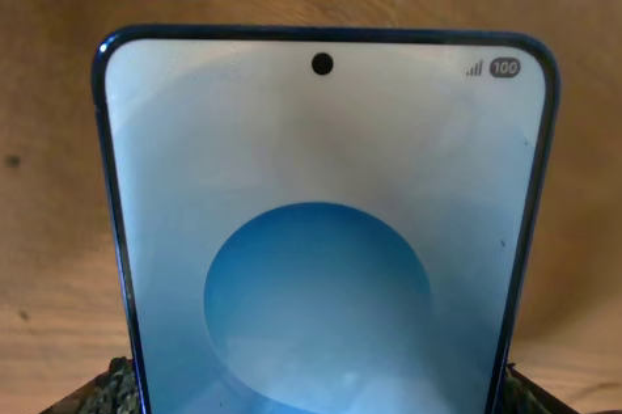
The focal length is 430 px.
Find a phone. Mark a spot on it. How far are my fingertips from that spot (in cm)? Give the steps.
Where the fingertips would meet: pixel (321, 387), depth ≈ 9.5 cm
Phone: pixel (326, 152), depth ≈ 7.3 cm
Forward = object depth − fingertip depth = 7.3 − 9.5 = -2.2 cm
Right of the fingertips ≈ 0.1 cm
Down from the fingertips ≈ -4.8 cm
Total distance = √(forward² + right² + down²) = √((-2.2)² + 0.1² + (-4.8)²) = 5.3 cm
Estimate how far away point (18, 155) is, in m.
0.123
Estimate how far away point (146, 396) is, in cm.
8.7
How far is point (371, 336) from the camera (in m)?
0.086
